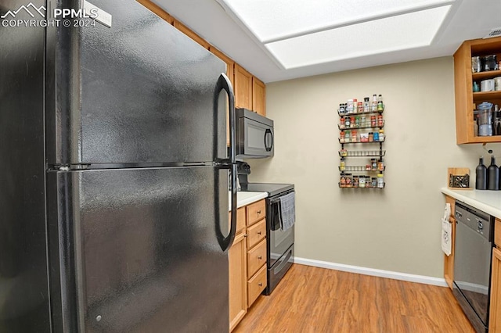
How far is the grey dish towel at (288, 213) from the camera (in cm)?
259.8
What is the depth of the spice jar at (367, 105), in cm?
264.8
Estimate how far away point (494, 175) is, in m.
2.20
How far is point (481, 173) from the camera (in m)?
2.25
